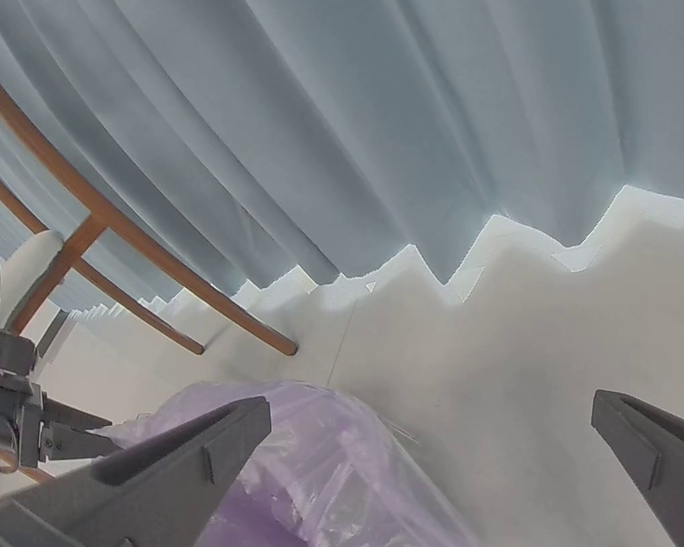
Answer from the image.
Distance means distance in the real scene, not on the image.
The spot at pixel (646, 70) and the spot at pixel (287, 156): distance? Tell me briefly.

About 465 millimeters.

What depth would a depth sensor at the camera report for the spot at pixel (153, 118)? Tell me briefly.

Looks like 539 millimeters.

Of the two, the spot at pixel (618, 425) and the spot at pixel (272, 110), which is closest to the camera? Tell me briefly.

It looks like the spot at pixel (618, 425) is nearer.

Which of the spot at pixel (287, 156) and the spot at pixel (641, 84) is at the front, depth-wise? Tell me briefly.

It looks like the spot at pixel (641, 84) is nearer.

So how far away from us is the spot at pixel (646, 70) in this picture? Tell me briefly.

I'd estimate 231 millimeters.

